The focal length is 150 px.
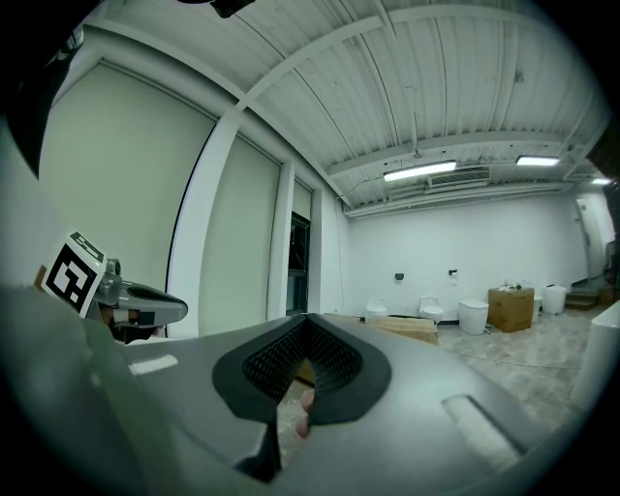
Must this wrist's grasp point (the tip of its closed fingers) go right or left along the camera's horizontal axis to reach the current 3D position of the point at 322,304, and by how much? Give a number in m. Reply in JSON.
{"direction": "right", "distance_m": 0.207}

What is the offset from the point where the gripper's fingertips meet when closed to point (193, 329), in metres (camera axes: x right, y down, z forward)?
(-0.770, 0.528, 0.645)

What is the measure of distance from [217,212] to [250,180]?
21.01 inches

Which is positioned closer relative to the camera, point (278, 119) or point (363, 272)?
point (278, 119)

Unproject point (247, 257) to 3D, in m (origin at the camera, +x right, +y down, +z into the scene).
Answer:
(-0.590, 0.129, 1.356)

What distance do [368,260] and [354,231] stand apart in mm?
737

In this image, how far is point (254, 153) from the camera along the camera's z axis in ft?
4.886

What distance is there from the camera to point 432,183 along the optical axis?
6.464 feet

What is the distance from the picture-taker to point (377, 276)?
9.060 feet

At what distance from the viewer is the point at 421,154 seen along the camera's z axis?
1.339m

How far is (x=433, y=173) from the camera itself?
184.6 cm

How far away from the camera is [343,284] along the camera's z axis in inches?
105.00

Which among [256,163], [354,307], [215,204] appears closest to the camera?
[215,204]

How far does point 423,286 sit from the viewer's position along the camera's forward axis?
7.379 feet

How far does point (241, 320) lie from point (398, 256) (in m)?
2.834

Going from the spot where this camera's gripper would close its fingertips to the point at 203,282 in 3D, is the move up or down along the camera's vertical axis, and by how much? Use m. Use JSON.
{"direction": "down", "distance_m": 0.252}

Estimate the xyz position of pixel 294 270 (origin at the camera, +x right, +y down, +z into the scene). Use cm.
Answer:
(-20.6, 38.5, 206.8)

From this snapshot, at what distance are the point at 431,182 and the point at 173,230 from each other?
11.153 ft

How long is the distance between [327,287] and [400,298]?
1.520 metres

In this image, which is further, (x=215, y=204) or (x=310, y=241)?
(x=310, y=241)

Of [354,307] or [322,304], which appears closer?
[322,304]

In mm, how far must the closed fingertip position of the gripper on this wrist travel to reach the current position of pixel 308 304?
2158

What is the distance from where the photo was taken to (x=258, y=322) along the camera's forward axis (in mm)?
1349

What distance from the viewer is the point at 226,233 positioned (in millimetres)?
1199

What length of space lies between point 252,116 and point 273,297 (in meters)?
1.995

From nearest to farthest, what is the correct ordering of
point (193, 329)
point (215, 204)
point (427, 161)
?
point (193, 329) → point (215, 204) → point (427, 161)

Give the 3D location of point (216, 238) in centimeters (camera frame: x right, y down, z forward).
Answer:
(-77.8, -4.4, 112.2)
